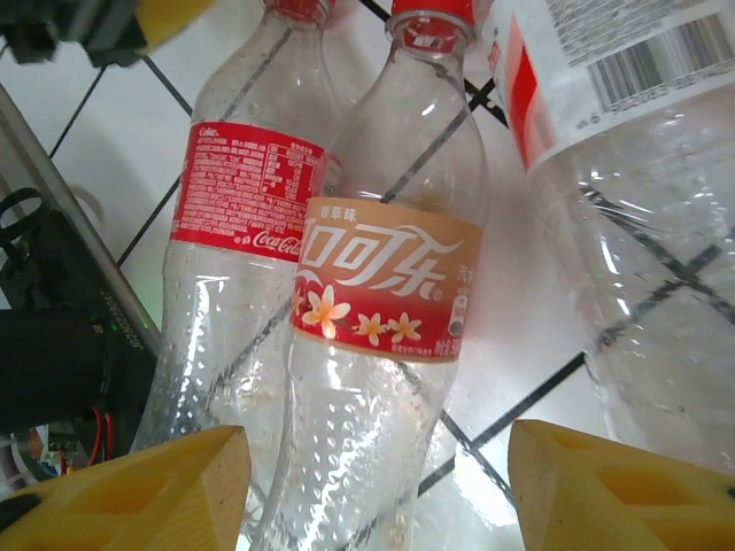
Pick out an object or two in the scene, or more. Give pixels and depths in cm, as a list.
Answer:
- flower-labelled bottle [385, 287]: 13.4 cm

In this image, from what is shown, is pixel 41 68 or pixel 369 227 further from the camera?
pixel 41 68

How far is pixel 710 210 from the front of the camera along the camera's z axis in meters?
0.150

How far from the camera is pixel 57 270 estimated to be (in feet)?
0.907

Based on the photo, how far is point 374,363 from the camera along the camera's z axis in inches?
5.54

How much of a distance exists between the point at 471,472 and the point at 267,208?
13.0cm

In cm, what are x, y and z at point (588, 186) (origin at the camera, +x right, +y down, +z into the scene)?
(8.1, -3.4, 16.5)

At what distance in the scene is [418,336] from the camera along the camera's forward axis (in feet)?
0.438

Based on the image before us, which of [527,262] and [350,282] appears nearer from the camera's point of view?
[350,282]

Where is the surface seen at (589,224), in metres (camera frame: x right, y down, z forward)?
(0.081, -0.020, 0.165)

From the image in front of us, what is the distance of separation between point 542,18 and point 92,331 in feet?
0.836

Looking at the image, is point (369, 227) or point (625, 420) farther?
point (625, 420)

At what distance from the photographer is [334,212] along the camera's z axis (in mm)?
140

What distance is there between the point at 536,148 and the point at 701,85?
0.037 metres

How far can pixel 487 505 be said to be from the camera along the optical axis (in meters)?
0.177

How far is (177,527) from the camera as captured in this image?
62 mm

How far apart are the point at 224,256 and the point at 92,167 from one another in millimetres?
179

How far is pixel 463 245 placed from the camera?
13.7 cm
